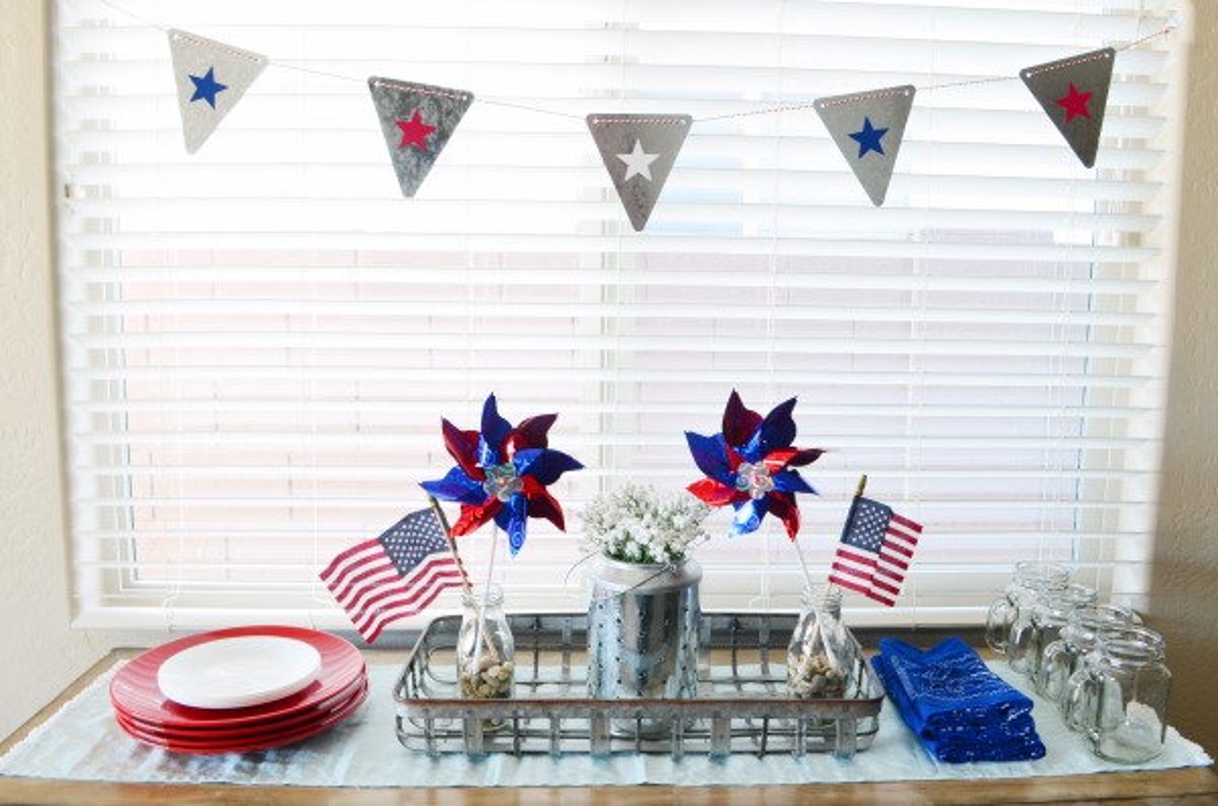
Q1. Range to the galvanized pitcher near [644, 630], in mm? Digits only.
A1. 1460

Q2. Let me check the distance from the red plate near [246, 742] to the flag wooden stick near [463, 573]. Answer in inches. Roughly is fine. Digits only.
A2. 11

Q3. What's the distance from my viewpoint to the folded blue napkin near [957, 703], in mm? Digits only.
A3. 1460

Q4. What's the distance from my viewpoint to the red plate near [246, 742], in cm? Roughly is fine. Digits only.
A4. 142

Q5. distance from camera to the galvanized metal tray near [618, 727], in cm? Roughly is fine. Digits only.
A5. 148

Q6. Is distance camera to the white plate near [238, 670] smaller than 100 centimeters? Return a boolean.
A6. false

